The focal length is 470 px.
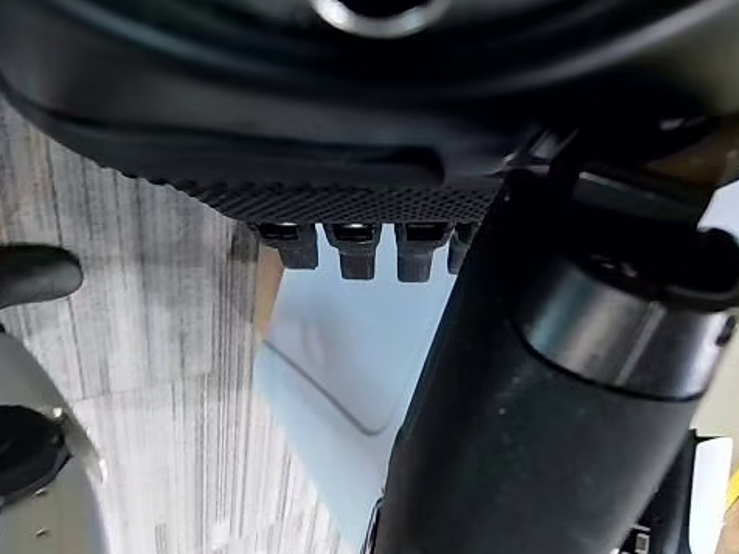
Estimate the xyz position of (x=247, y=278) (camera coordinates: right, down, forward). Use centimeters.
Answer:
(-18.6, 0.4, 74.1)

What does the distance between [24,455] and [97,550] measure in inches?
2.95

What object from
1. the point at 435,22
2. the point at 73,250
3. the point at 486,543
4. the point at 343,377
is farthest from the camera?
the point at 73,250

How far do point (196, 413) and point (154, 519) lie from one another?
219 mm

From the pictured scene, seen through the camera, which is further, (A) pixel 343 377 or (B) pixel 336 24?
(A) pixel 343 377

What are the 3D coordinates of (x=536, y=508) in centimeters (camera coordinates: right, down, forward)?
(2.3, 3.2, 6.2)

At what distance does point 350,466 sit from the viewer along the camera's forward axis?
15.97 inches

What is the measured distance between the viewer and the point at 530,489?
0.06 metres

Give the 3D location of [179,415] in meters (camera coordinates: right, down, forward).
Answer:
(-0.307, 0.226, 0.774)

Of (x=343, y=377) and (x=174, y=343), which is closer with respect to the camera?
(x=343, y=377)

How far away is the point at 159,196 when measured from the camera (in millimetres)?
631

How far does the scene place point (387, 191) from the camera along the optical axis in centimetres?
7.5

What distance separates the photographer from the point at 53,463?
0.960 ft

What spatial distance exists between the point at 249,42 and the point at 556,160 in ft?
0.12

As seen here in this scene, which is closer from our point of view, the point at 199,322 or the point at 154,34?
the point at 154,34

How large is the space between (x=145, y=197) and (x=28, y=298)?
17.4 cm

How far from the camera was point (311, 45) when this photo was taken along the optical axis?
46 mm

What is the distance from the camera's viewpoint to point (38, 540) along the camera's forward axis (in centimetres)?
25.4

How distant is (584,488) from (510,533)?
0.01 metres

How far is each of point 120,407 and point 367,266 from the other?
691 mm

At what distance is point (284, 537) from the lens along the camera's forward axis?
3.446ft

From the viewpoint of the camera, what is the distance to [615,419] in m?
0.05

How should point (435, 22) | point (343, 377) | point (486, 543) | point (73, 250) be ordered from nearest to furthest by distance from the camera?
point (435, 22), point (486, 543), point (343, 377), point (73, 250)
